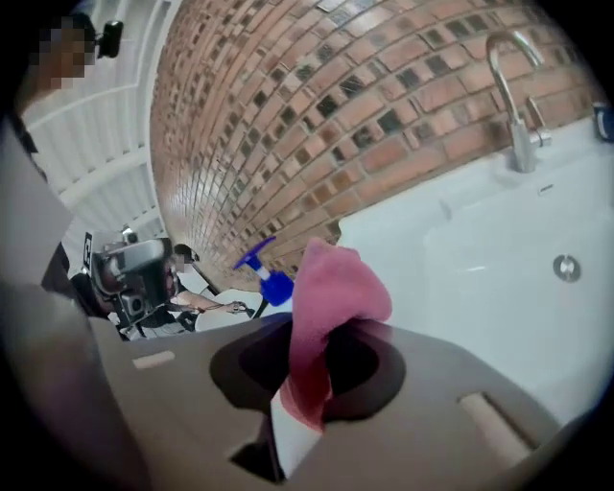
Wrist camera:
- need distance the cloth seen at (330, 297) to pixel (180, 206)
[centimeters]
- Roughly 174.1 cm
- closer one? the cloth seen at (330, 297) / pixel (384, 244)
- The cloth seen at (330, 297)
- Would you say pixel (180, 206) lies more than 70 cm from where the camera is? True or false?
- True
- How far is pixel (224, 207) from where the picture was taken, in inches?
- Roughly 29.8 in
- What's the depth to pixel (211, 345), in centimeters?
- Roughly 4.8 cm
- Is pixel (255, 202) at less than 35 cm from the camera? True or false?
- False
